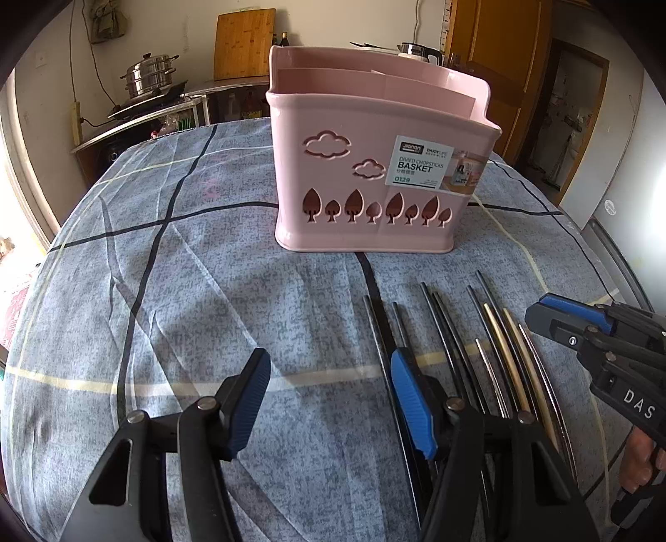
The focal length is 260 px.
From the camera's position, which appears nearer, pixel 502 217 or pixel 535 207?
pixel 502 217

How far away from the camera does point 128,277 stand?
0.155 metres

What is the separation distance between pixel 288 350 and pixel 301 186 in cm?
9.7

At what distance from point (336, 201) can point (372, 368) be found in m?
0.105

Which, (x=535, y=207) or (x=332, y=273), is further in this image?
(x=535, y=207)

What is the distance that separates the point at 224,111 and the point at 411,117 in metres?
1.373

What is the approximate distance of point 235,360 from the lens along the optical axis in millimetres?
128

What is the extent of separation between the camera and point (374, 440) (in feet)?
0.352

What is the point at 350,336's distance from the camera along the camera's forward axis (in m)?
0.142

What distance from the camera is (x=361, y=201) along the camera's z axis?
16.1cm

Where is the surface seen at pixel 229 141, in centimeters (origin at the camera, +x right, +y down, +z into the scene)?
(-14.7, -21.3, 31.3)

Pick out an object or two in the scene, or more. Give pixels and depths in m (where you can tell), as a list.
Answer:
- pink divided chopstick basket (374, 175): 0.144 m
- steel pot (150, 79)

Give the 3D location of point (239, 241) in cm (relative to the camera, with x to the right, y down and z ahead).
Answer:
(-6.8, -3.4, 18.4)

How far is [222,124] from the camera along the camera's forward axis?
36.8cm

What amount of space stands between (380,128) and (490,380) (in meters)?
0.160

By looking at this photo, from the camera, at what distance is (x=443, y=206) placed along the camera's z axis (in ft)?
0.537

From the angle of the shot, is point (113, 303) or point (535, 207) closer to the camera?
point (113, 303)

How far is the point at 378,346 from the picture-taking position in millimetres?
139
